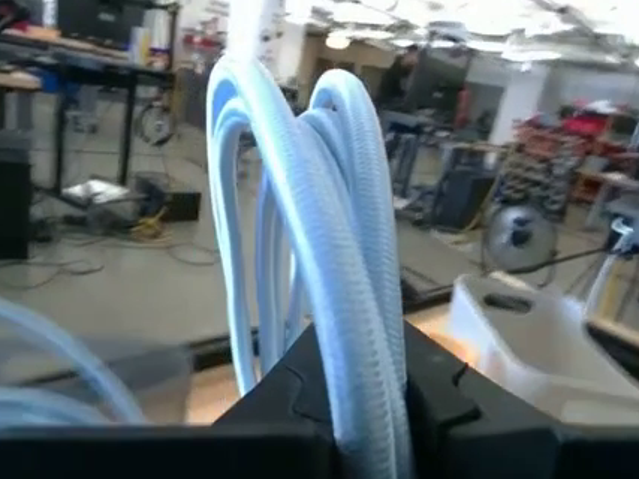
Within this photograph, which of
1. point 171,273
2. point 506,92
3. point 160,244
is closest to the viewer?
point 171,273

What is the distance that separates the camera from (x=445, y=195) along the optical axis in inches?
180.56

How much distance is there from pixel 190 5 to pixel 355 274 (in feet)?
13.04

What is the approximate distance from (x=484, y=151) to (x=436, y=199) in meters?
0.65

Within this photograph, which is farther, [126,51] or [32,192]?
[126,51]

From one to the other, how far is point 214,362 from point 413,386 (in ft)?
1.19

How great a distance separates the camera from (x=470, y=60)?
4.49 m

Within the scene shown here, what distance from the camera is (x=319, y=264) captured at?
6.4 centimetres

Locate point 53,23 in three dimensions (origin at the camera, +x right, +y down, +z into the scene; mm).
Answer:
(-1472, -1194, 2641)

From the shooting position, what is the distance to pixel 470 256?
4.21m

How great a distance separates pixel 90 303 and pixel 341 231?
2.36 m

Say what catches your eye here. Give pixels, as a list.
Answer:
- light-blue cable coil [310, 222]

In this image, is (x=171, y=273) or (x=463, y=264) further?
(x=463, y=264)

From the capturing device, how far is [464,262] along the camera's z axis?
13.185 ft

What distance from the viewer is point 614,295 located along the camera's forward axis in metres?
1.14

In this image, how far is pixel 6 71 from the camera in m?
2.57

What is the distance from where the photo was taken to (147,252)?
2843 millimetres

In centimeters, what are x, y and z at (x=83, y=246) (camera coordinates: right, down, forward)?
(-135.1, 3.9, 274.1)
